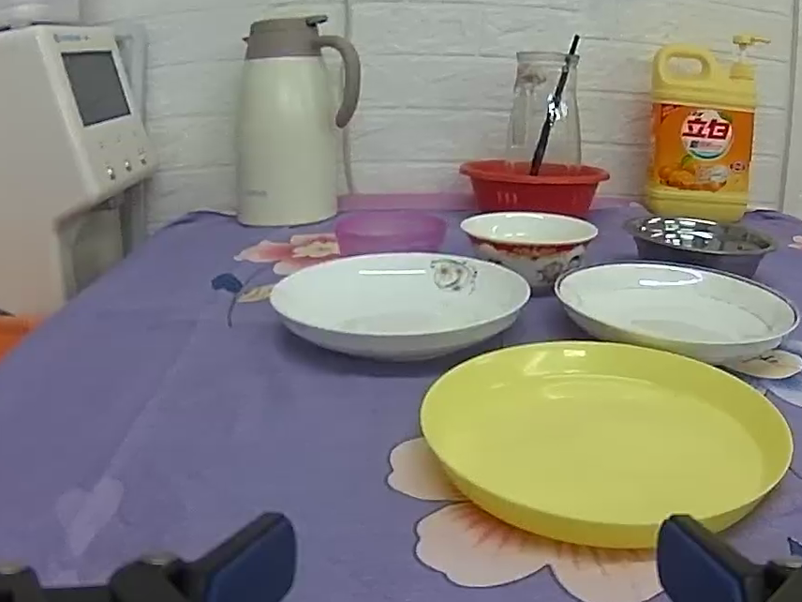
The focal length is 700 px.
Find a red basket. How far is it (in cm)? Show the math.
Location: (499, 182)
Endpoints: (472, 183), (595, 191)
Span in pixels = √((595 - 472)² + (191 - 183)²) = 123 px
True span ≈ 14.6 cm
Depth = focal length · true span / span in pixels = 700 · 14.6 / 123 = 83.1 cm
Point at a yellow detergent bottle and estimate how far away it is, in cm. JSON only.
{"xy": [703, 114], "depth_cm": 85.2}
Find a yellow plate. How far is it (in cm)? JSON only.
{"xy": [572, 441], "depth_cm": 34.9}
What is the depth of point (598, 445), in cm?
34.4
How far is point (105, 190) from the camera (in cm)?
69.1
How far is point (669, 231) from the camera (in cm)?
65.7
